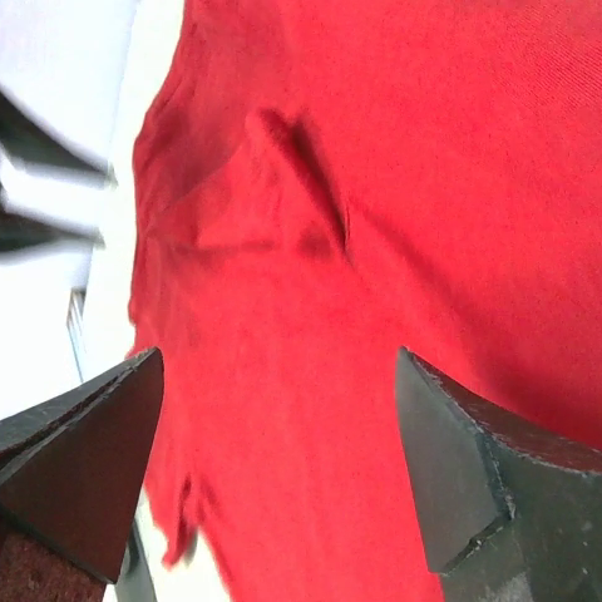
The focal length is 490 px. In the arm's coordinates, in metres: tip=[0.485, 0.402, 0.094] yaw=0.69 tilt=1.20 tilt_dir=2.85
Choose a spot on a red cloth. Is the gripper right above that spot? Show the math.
Red cloth: pixel (444, 178)
Where the gripper would land: (424, 348)
Offset right in the picture ≈ 0.013 m
Offset up in the picture ≈ 0.061 m
Picture right, in the arm's axes = (cos(yaw), sin(yaw)) = (cos(0.69), sin(0.69)) = (0.771, 0.637)
Picture up, in the arm's axes = (-sin(yaw), cos(yaw)) = (-0.637, 0.771)
Move = offset right * picture right + offset up * picture up = 0.013 * (0.771, 0.637) + 0.061 * (-0.637, 0.771) = (-0.029, 0.055) m
New position = tip + move = (0.485, 0.402) + (-0.029, 0.055) = (0.456, 0.457) m
Distance to move = sqrt((-0.029)^2 + 0.055^2) = 0.062 m
Lined up (within 0.02 m)? 0.062 >= 0.02, so no
